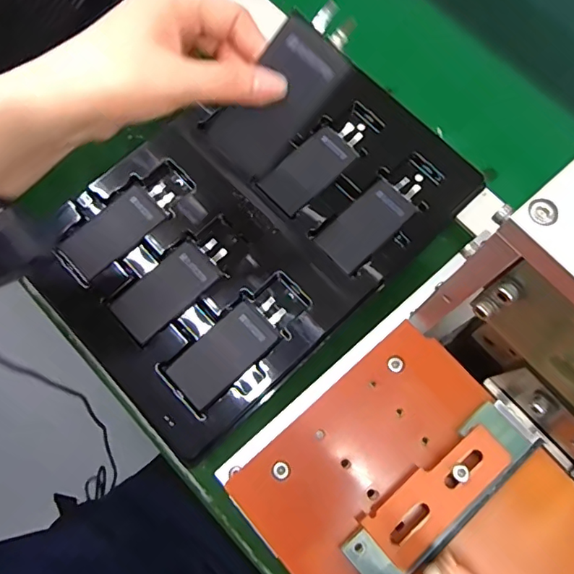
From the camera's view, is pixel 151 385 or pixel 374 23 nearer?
pixel 151 385

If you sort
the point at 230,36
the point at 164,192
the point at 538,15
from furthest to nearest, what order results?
the point at 538,15 → the point at 164,192 → the point at 230,36

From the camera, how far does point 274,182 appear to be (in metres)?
0.438

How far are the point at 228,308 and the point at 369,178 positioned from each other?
16.4cm

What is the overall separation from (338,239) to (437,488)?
0.719 feet

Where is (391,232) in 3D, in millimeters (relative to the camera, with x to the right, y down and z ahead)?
(86, -45, 429)

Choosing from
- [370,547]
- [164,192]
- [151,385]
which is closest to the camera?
[370,547]

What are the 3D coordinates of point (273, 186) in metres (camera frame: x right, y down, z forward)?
(-0.011, -0.084, 0.436)

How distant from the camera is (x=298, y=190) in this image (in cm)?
43.8

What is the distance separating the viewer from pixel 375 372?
289mm

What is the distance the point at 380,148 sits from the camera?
45.0 centimetres

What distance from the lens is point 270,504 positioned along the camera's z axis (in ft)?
0.893

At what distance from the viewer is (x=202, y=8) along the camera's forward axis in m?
0.271

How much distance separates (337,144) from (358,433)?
268 millimetres

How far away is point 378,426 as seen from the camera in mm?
283

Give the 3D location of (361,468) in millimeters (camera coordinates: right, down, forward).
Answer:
(40, 96, 275)

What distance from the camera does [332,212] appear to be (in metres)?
0.435

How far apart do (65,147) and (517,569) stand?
319 millimetres

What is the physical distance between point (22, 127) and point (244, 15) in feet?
0.423

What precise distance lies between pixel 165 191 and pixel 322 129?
14.7 cm

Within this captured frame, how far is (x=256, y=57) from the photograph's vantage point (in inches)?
11.20

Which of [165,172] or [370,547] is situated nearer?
[370,547]

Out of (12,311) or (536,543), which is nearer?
(536,543)
